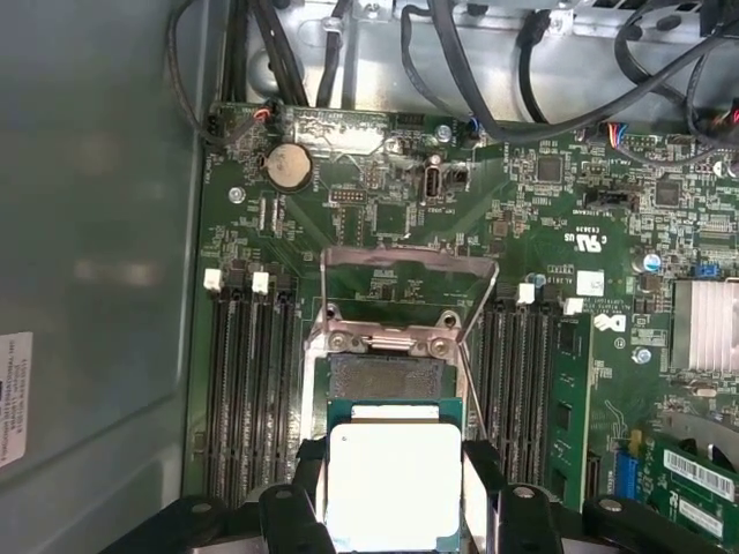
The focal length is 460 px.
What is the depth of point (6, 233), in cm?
10.1
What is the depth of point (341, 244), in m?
0.216
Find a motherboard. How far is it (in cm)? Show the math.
Position in the image: (596, 237)
Edge pixels: (194, 303), (719, 330)
Size in the image = √((719 - 194)² + (330 - 303)²) = 526 px
True size ≈ 24.3 cm
Depth = focal length · true size / size in the image = 460 · 24.3 / 526 = 21.3 cm
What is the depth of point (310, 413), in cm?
21.2
